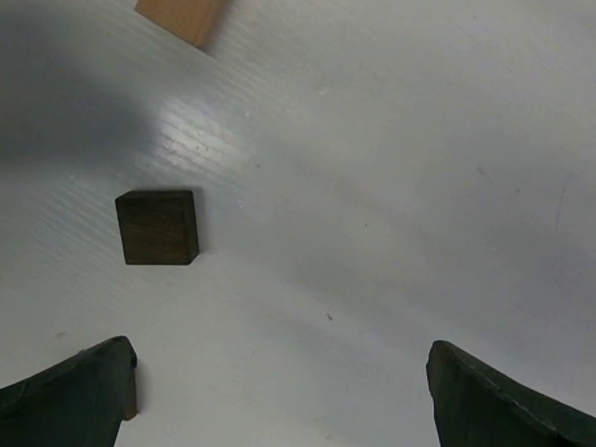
Pushing a blind up over this picture from the bottom, which disappears first: the dark square block at column 158, row 228 or the longer light tan wood block at column 185, row 1?
The dark square block

Treating the image as a 2D array with row 0 at the bottom, is the dark square block at column 158, row 228 in a higher-numbered row than the longer light tan wood block at column 185, row 1?
No

